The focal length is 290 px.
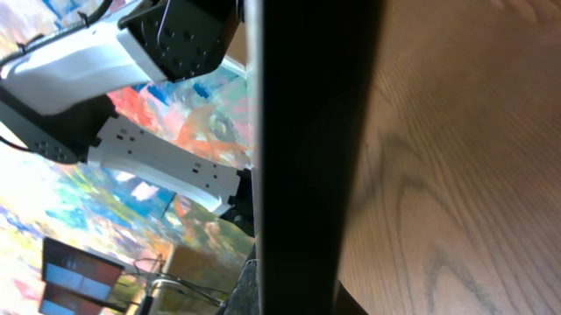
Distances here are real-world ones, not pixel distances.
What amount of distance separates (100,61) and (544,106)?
15.70 inches

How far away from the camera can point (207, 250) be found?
5.378 feet

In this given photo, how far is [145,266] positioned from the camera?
1673 mm

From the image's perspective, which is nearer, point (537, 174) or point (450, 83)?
point (537, 174)

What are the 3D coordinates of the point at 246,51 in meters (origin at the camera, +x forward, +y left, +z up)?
(0.868, 0.095, 0.321)

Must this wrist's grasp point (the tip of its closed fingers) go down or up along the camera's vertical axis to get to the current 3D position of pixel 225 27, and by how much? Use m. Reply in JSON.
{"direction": "up", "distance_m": 0.125}

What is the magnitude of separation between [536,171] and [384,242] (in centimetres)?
17.2

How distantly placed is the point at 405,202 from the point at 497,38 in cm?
22.9

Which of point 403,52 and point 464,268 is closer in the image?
point 464,268

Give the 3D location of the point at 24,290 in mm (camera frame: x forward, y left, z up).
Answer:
(2016, 1806, -959)

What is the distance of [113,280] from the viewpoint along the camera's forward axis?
1419 millimetres

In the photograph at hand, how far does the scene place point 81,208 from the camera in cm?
143.5

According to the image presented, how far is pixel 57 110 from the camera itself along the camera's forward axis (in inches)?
11.81

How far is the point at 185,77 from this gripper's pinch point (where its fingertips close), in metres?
0.174

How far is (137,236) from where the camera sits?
1563mm

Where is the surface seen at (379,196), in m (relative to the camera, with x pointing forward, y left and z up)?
(0.400, -0.143, -0.057)

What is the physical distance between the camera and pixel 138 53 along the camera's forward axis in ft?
0.697

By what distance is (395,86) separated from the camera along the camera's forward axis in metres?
0.483

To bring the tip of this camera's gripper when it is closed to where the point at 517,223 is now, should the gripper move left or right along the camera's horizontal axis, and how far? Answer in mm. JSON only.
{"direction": "right", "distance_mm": 205}

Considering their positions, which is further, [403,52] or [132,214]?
[132,214]

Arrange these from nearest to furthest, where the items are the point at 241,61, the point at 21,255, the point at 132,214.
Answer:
the point at 241,61 < the point at 132,214 < the point at 21,255

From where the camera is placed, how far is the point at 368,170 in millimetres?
445

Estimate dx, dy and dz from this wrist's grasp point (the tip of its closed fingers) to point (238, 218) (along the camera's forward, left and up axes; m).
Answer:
(0.325, 0.057, -0.057)

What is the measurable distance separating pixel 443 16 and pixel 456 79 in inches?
6.02

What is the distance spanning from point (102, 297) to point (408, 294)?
71.35 inches

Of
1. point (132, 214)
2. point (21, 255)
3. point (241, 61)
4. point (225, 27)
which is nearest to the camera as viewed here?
point (225, 27)

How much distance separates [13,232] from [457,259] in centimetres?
214.2
